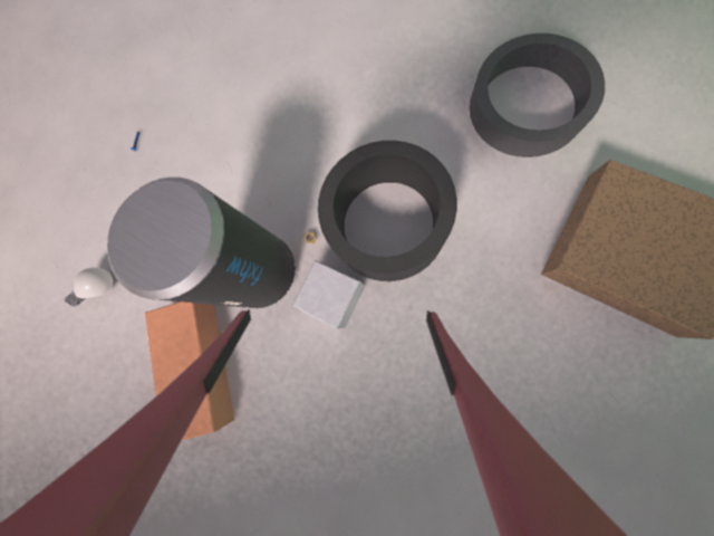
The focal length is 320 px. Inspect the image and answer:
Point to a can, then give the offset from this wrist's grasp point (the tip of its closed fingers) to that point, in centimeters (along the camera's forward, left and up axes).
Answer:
(195, 249), offset (2.0, 7.2, 2.9)

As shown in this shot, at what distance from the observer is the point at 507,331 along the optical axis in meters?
0.245

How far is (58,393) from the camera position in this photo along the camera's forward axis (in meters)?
0.287

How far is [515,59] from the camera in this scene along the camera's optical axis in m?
0.269

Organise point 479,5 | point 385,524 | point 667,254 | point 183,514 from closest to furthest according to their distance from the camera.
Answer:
point 667,254
point 385,524
point 183,514
point 479,5

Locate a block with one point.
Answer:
[179, 348]

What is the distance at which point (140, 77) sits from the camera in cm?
33.4

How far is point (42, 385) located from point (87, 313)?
7.5 cm

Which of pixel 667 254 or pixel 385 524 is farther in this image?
pixel 385 524

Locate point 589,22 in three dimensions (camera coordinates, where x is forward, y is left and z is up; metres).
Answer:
(0.277, -0.204, 0.215)

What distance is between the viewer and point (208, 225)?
0.158 metres

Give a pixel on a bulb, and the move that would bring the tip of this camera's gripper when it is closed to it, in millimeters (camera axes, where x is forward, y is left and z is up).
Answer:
(89, 285), offset (138, 224, 5)

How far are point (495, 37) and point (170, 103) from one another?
0.322 m

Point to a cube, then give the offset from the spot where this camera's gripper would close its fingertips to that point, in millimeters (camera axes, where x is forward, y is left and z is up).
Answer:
[328, 295], offset (94, 13, 0)

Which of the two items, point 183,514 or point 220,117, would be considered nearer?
point 183,514

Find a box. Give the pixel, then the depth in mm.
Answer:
(640,250), 215 mm

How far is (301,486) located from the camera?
24.6 centimetres

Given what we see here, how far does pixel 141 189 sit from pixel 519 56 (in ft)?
0.992

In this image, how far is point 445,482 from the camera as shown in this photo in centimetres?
23.3

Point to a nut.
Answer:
(307, 236)

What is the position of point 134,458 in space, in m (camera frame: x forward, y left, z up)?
(0.071, 0.050, -0.043)

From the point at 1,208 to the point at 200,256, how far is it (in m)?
0.347

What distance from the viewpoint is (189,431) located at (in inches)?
9.23
